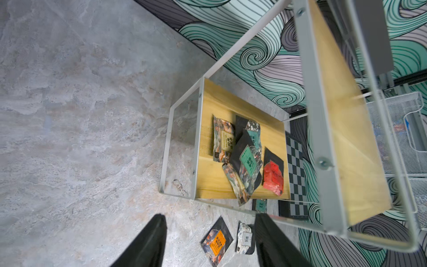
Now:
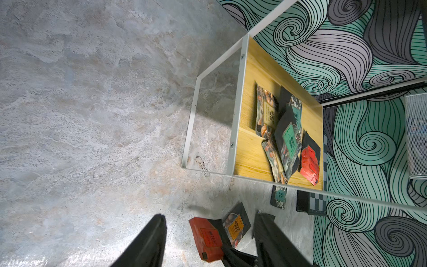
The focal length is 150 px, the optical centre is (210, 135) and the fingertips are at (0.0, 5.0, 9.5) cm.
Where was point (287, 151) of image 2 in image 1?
[245, 170]
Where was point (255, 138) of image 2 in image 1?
[215, 163]
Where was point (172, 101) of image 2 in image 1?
[147, 132]
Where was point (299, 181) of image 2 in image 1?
[264, 194]
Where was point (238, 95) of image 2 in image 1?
[197, 130]
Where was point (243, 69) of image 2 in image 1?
[200, 107]
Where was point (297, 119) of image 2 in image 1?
[254, 140]
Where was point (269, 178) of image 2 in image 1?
[232, 196]
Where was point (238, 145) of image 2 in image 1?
[198, 172]
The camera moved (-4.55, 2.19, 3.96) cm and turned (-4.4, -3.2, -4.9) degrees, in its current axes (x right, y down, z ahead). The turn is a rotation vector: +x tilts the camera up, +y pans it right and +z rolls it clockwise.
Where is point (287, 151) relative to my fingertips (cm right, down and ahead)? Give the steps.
Match in image 1: (245, 170)
Lens distortion: small
Without the rotation = (245, 170) rotated by (4.4, 3.2, 4.9) degrees = (251, 162)
Disparity in x = 251 - 287 = -36 px
Pixels from centre = 251 - 210 = 41 px
Depth = (focal length · move right - pixels from centre · move ahead) / disparity = (150 · (-4.55) - 41 · 3.96) / (-36) = (-682.5 - 162.36) / (-36) = -844.86 / (-36) = 23.5 cm
Right of the camera ≈ 12.0 cm
Down from the camera ≈ 2.3 cm
From the fingertips = (right, down, depth) - fingertips = (12.0, 2.3, 23.5) - (0.0, 5.0, 9.5) = (12.0, -2.7, 14.0) cm
Would closing now pinch that exact spot? no
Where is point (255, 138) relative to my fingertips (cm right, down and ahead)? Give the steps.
Match in image 1: (215, 163)
Lens distortion: small
Without the rotation = (215, 163) rotated by (4.4, 3.2, 4.9) degrees = (221, 152)
Disparity in x = 221 - 255 = -34 px
Pixels from centre = 221 - 210 = 11 px
Depth = (focal length · move right - pixels from centre · move ahead) / disparity = (150 · (-4.55) - 11 · 3.96) / (-34) = (-682.5 - 43.56) / (-34) = -726.06 / (-34) = 21.4 cm
Right of the camera ≈ 6.5 cm
Down from the camera ≈ 0.3 cm
From the fingertips = (right, down, depth) - fingertips = (6.5, 0.3, 21.4) - (0.0, 5.0, 9.5) = (6.5, -4.7, 11.9) cm
Would closing now pinch that exact spot? no
